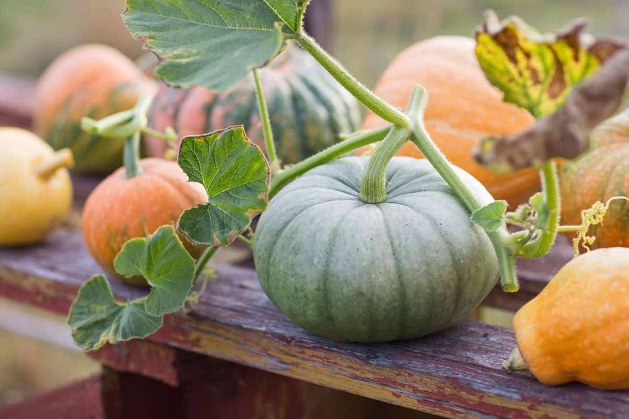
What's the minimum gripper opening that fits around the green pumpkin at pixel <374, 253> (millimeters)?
199 mm

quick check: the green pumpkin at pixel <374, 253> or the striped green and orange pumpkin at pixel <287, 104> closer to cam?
The green pumpkin

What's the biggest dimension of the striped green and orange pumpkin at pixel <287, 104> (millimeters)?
251 mm

